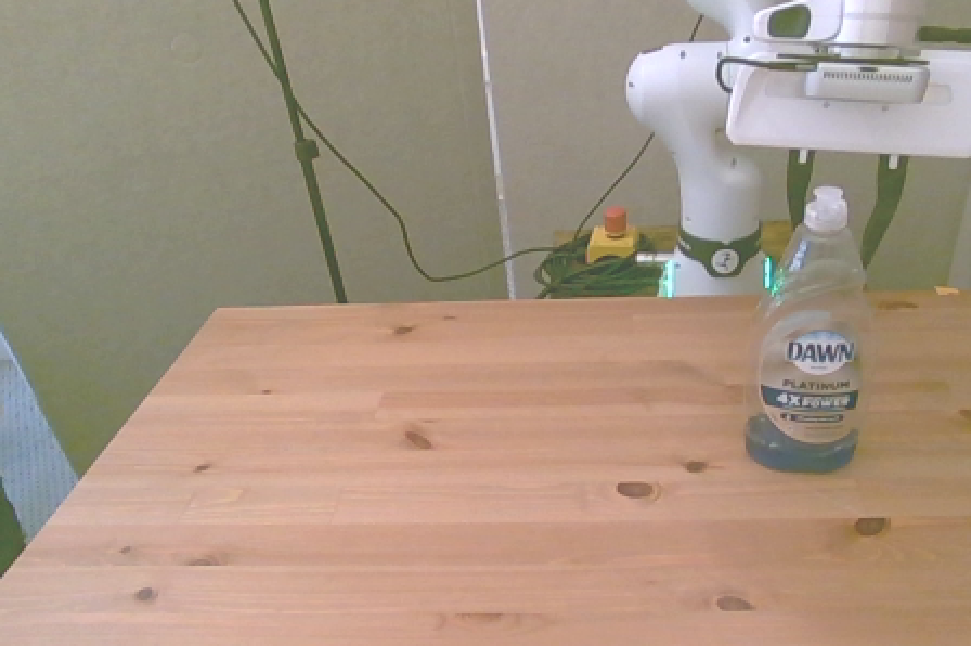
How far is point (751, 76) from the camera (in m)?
0.673
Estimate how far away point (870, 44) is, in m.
0.629
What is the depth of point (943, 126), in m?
0.660
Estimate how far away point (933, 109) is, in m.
0.658
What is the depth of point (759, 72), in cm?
67.2
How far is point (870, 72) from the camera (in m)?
0.647
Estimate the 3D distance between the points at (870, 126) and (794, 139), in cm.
5.8
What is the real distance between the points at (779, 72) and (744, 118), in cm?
4.3
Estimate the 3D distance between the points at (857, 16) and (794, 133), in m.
0.097
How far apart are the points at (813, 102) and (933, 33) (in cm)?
10.0
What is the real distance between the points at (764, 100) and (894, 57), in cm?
10.1
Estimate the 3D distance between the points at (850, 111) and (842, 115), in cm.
0.7
